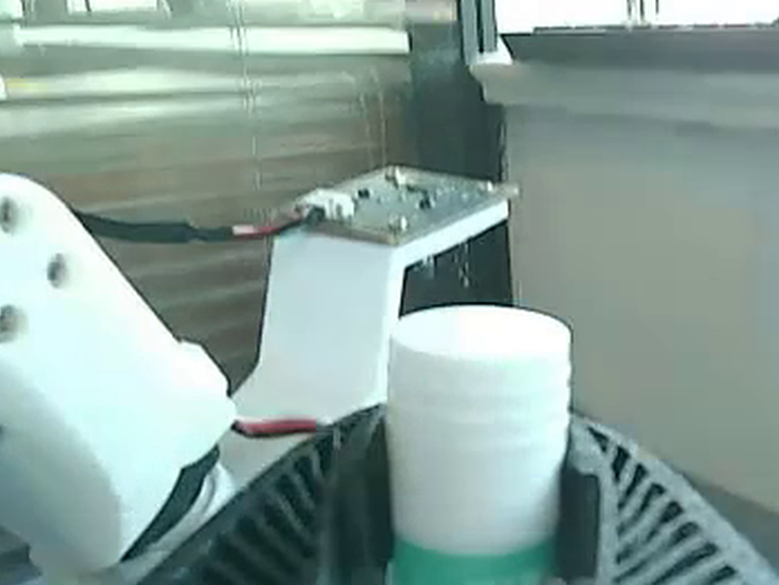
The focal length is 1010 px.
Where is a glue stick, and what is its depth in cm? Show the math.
Position in the image: (477, 413)
Edges: (395, 544), (551, 544)
Size in the image = 551 - 395 = 156 px
Real size ≈ 1.8 cm
Distance from the camera = focal length * real size / size in the image = 1010 * 1.8 / 156 = 11.7 cm
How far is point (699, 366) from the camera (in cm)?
66.9
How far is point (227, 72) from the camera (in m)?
0.69
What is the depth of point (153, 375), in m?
0.16
